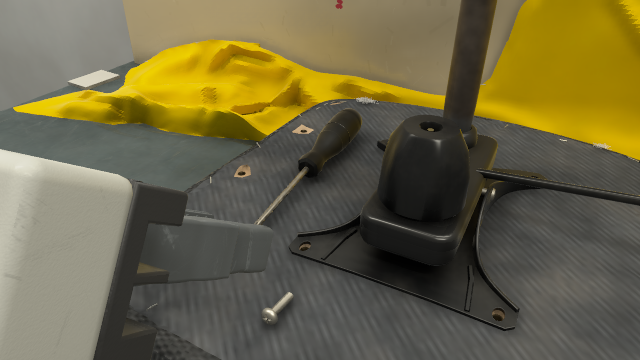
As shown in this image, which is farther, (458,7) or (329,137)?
(458,7)

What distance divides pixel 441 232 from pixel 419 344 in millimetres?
77

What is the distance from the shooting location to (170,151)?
642 millimetres

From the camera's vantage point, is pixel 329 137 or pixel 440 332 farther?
pixel 329 137

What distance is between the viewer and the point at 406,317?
332 mm

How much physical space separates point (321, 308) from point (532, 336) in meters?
0.14

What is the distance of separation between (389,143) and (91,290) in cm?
27.5

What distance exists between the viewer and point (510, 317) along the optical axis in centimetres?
32.9

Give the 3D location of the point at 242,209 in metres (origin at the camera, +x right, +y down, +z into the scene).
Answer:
(-0.070, 0.027, 0.437)

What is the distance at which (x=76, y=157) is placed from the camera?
62.6 cm

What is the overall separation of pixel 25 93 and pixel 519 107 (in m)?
1.63

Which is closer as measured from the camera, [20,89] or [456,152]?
[456,152]

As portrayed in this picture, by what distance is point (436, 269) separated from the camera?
0.37 meters

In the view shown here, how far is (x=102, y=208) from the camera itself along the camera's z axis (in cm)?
10.3

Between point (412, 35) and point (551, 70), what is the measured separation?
0.19 m

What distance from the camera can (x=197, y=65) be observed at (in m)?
0.83

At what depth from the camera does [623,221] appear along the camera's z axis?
42.8 centimetres

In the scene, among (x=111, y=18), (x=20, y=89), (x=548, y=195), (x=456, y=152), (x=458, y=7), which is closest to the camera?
(x=456, y=152)

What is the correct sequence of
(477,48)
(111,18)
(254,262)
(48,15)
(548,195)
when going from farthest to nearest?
(48,15), (111,18), (548,195), (477,48), (254,262)

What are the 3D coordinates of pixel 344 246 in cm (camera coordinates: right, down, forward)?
(2.0, 5.4, 38.9)

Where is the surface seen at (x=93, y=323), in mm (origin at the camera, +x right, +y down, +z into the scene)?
(-50, 32, 106)

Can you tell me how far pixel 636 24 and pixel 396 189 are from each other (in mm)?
416

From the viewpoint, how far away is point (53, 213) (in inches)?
3.63
